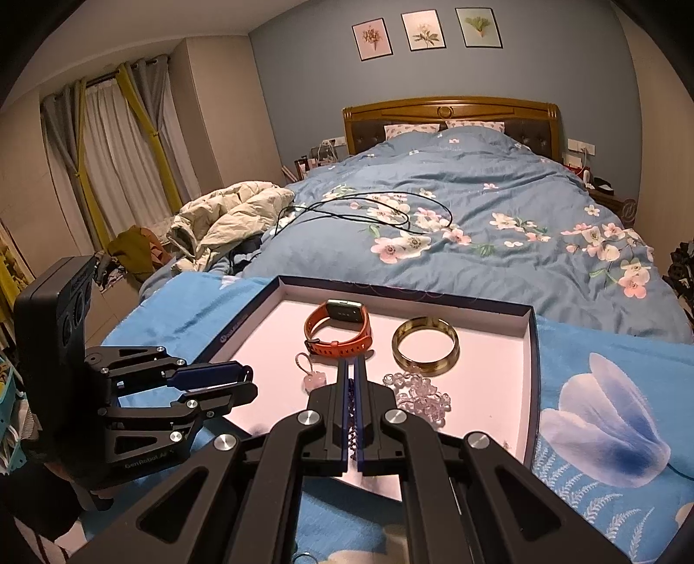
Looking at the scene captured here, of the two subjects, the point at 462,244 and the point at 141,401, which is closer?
the point at 141,401

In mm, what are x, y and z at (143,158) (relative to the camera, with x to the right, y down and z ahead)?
(-1940, -1347, 1689)

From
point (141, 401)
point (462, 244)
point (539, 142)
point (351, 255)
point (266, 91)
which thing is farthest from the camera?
point (266, 91)

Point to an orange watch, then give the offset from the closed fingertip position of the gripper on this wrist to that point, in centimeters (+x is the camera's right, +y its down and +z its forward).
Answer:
[339, 333], offset (-1.0, -0.2, 14.7)

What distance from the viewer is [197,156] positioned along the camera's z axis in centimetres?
206.1

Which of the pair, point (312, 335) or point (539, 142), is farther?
point (539, 142)

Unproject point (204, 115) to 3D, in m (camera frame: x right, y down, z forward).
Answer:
(-1.322, -1.704, 1.736)

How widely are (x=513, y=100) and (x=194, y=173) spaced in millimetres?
2976

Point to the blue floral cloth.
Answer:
[607, 412]

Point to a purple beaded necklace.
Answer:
[353,416]

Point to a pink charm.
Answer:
(314,381)

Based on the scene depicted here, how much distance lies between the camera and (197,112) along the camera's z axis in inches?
67.14

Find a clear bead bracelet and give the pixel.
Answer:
[419, 396]

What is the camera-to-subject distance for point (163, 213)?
2.056 m

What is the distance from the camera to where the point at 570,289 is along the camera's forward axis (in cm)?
39.1

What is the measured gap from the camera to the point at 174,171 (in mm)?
1997

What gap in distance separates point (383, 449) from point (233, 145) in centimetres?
282.1

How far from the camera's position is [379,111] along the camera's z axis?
1832mm

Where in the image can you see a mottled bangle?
(425,352)

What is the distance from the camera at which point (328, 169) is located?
1576 mm

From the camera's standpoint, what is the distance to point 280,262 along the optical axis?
1.845ft

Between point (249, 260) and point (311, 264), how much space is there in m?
0.315

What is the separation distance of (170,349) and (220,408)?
22.9 cm
